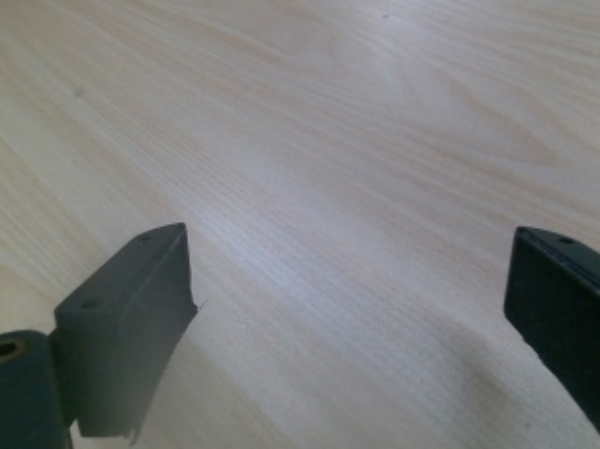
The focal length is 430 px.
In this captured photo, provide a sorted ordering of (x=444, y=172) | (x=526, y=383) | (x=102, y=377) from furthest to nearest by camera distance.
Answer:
(x=444, y=172) → (x=526, y=383) → (x=102, y=377)

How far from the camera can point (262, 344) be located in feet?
0.453

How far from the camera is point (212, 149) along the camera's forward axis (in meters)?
0.185

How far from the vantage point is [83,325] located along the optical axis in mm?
64

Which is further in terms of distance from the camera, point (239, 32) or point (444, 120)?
point (239, 32)

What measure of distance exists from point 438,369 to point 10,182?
0.197m

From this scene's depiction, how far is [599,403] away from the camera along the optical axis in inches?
2.68

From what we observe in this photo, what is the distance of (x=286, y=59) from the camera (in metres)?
0.208

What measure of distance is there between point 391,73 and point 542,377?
137 millimetres

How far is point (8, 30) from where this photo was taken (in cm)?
26.9

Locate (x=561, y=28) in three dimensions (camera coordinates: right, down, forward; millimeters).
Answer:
(119, -89, 188)

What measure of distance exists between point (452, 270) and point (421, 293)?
0.014 meters

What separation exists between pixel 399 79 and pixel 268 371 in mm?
136

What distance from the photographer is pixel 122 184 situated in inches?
7.24

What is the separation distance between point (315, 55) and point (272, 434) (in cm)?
16.6

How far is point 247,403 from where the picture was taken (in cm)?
13.0

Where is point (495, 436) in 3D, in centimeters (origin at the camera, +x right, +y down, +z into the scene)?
(5.3, 5.8, 11.4)

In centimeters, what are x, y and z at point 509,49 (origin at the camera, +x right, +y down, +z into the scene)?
(9.4, -7.9, 18.7)

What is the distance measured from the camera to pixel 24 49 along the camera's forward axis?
253 mm

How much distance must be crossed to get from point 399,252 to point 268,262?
0.152 ft

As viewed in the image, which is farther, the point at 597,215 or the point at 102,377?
the point at 597,215

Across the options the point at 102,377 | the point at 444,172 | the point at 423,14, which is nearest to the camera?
the point at 102,377

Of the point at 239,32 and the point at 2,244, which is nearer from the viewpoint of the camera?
the point at 2,244
